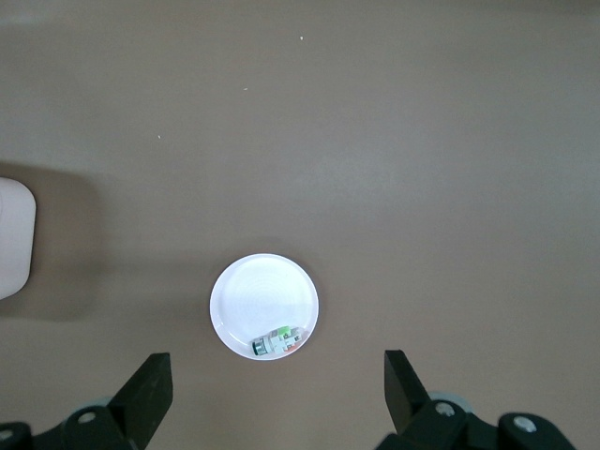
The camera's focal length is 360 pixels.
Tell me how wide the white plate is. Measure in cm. roughly 18.4 cm
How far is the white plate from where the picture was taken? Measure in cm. About 62.8 cm from the camera.
